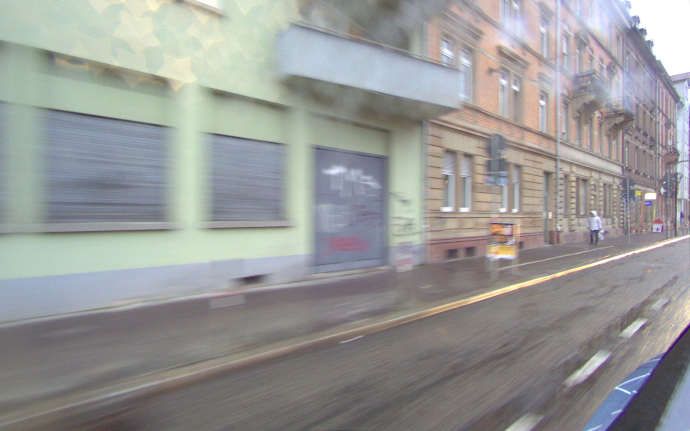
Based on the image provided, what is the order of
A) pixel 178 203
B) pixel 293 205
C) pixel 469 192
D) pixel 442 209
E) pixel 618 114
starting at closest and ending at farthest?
pixel 178 203 < pixel 293 205 < pixel 442 209 < pixel 469 192 < pixel 618 114

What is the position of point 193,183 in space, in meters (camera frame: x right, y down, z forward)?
(-2.54, -0.46, 6.15)

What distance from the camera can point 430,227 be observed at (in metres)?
10.5

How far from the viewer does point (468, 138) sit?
11.9 metres

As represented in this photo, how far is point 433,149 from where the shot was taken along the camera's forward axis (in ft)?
34.7

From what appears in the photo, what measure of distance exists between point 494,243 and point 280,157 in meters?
5.19

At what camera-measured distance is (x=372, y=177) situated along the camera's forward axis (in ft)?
30.3

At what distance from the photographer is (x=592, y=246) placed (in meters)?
16.1

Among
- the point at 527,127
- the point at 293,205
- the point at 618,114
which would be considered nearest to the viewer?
the point at 293,205

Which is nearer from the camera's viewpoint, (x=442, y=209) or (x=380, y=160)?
(x=380, y=160)

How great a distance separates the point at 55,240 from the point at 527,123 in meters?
15.7

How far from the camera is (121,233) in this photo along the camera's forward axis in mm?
5451

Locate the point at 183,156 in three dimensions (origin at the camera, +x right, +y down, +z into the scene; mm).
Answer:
(-2659, -898, 6045)

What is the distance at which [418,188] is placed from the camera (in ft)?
33.4

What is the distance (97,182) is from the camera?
5.43 m

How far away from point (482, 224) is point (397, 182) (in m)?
4.61

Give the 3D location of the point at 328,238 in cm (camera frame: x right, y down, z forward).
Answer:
(-28, 60, 826)

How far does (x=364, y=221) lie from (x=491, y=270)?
3.45 metres

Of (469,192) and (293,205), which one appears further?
(469,192)

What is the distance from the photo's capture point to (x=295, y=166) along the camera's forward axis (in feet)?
24.5

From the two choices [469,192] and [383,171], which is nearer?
[383,171]

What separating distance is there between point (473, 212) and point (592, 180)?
13.3m

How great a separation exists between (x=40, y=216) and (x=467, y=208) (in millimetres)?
11207
